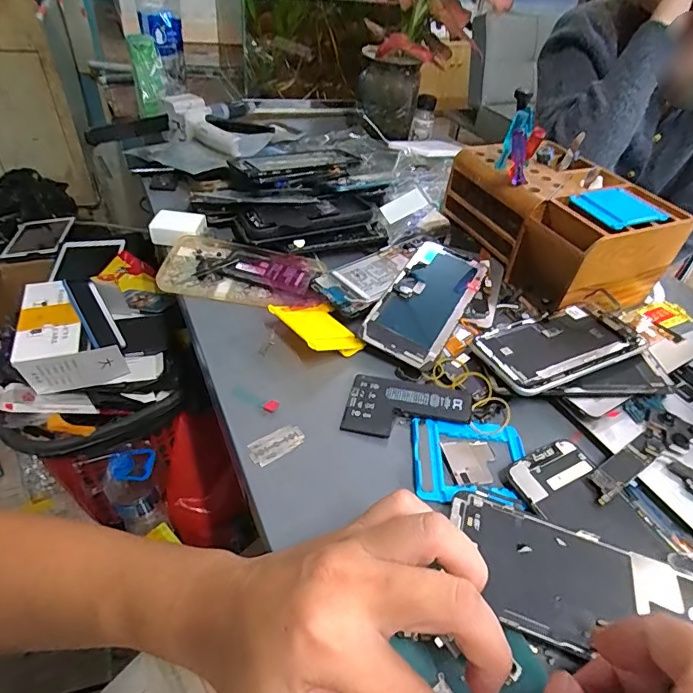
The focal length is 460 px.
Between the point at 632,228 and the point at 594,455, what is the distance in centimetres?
20.7

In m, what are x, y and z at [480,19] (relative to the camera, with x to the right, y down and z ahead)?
(0.637, -1.550, 2.236)

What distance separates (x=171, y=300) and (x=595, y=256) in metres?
0.765

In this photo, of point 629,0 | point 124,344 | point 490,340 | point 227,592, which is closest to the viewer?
point 227,592

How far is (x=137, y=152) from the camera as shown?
2.113ft

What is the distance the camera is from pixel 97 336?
809 mm

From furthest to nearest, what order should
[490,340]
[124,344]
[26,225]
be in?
[26,225]
[124,344]
[490,340]

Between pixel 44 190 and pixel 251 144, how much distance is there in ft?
4.920

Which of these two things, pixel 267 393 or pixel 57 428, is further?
pixel 57 428

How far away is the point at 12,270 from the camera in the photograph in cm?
132.2

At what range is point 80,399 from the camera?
791 mm

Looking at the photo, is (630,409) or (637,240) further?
(637,240)

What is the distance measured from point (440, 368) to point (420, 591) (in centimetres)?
23.2

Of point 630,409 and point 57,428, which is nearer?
point 630,409

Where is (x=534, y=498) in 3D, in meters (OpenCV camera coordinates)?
(0.128, 0.104, 0.314)

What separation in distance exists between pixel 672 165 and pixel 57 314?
3.478 ft

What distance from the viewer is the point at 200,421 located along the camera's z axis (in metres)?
0.932

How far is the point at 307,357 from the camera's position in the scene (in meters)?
0.409

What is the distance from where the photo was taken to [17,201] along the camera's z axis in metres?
1.773

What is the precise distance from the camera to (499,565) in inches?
10.69

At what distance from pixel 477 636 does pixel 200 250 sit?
43.3 cm

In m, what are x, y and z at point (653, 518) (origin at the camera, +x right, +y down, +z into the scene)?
(0.210, 0.118, 0.316)

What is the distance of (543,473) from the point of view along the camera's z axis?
1.084 ft
